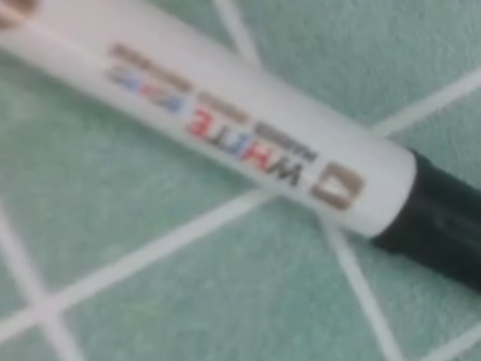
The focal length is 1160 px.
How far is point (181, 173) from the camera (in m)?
0.185
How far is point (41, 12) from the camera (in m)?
0.163
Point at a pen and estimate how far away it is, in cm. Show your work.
Location: (183, 131)
Endpoints: (141, 121), (190, 27)
Apparent size = √((190 - 141)² + (121 - 27)²) = 106 px
Physical size ≈ 1.6 cm
Depth = focal length × physical size / apparent size = 1160 × 1.6 / 106 = 17.5 cm
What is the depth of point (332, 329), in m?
0.194
